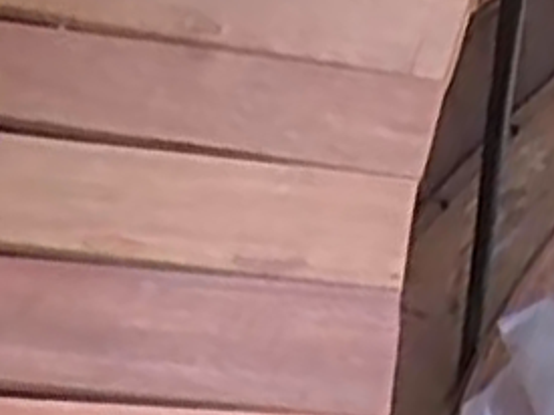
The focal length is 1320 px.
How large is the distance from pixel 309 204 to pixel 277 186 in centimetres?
1.9

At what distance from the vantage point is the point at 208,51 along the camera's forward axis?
687 mm

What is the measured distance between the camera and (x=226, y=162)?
0.63 metres

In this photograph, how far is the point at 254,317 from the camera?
0.58 m

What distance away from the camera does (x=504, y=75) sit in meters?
1.20

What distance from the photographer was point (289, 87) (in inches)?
26.09

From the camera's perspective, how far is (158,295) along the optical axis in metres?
0.58

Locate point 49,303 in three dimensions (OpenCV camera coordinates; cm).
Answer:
(-10.1, 4.2, 58.3)

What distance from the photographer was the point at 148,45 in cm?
69.1

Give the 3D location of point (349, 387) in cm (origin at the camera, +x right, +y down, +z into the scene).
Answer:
(3.0, 7.6, 55.3)

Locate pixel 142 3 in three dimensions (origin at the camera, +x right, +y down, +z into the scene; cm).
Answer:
(-7.4, -11.2, 71.8)

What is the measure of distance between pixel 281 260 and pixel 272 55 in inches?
5.34

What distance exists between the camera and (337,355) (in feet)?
1.84

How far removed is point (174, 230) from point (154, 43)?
131 mm

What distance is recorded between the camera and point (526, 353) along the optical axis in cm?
136.9
